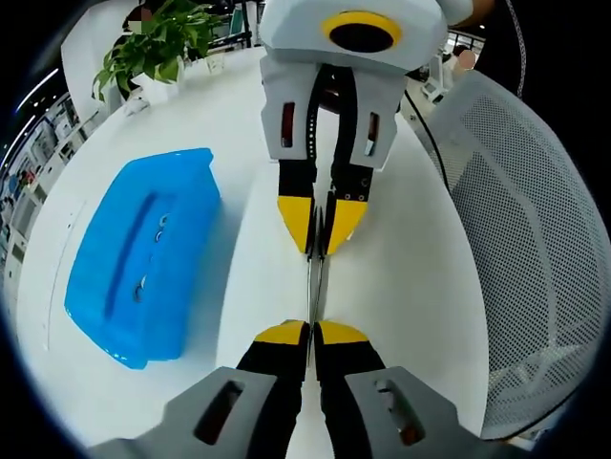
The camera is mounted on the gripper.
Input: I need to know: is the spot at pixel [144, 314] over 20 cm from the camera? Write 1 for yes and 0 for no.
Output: 0
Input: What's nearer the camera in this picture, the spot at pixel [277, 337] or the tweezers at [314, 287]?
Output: I'd say the spot at pixel [277, 337].
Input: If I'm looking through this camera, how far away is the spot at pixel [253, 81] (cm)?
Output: Looks like 39.1 cm.
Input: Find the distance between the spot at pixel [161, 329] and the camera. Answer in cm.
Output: Roughly 8.5 cm from the viewpoint.
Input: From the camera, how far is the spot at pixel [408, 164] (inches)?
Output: Around 8.5 in.
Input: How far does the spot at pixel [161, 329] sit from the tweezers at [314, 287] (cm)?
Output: Straight line: 10.7 cm.
